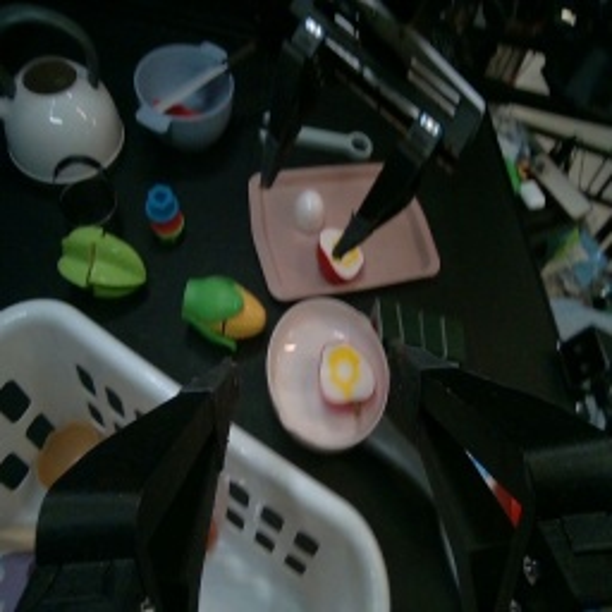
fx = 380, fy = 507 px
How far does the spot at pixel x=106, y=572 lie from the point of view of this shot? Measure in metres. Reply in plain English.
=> From the viewpoint of this photo, the spot at pixel x=106, y=572 is 0.068 m away.
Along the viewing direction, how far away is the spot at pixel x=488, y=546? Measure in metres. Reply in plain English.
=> The camera is separated from the spot at pixel x=488, y=546 by 0.100 m.
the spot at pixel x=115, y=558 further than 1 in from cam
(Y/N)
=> Y
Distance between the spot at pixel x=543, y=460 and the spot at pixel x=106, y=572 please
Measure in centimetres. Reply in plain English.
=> The spot at pixel x=543, y=460 and the spot at pixel x=106, y=572 sit about 8.5 cm from each other.
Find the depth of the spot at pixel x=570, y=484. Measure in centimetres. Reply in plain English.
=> The distance between the lens and the spot at pixel x=570, y=484 is 7.1 cm.
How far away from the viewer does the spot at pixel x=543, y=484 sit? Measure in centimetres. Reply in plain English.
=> The distance between the lens and the spot at pixel x=543, y=484 is 7.1 cm.
